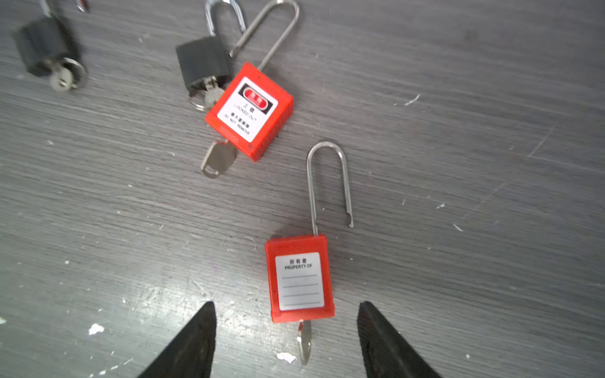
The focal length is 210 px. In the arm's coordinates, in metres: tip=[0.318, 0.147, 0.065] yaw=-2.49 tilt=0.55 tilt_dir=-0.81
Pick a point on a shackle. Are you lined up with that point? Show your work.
Shackle: pixel (326, 143)
Going straight down, the gripper lands at: (290, 285)
Gap right in the image ≈ 0.025 m
Gap up in the image ≈ 0.086 m
Image right, in the arm's axes = (cos(yaw), sin(yaw)) = (cos(-2.49), sin(-2.49)) = (-0.795, -0.606)
Image up, in the arm's axes = (-sin(yaw), cos(yaw)) = (0.606, -0.795)
Move = gap right × image right + gap up × image up = 0.025 × (-0.795, -0.606) + 0.086 × (0.606, -0.795) = (0.032, -0.084) m
Target = tip + move = (0.318, 0.147) + (0.032, -0.084) = (0.350, 0.063) m
Length of the move = √(0.032² + (-0.084)²) = 0.090 m
Lined up (within 0.02 m)? 0.090 ≥ 0.02, so no
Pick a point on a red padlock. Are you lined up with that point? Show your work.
Red padlock: pixel (253, 109)
Going straight down, the gripper lands at: (290, 285)
Gap right in the image ≈ -0.023 m
Gap up in the image ≈ 0.102 m
Image right, in the arm's axes = (cos(yaw), sin(yaw)) = (cos(-2.49), sin(-2.49)) = (-0.795, -0.606)
Image up, in the arm's axes = (-sin(yaw), cos(yaw)) = (0.606, -0.795)
Move = gap right × image right + gap up × image up = -0.023 × (-0.795, -0.606) + 0.102 × (0.606, -0.795) = (0.080, -0.067) m
Target = tip + move = (0.318, 0.147) + (0.080, -0.067) = (0.398, 0.080) m
Length of the move = √(0.080² + (-0.067)²) = 0.104 m
Lined up (within 0.02 m)? 0.104 ≥ 0.02, so no
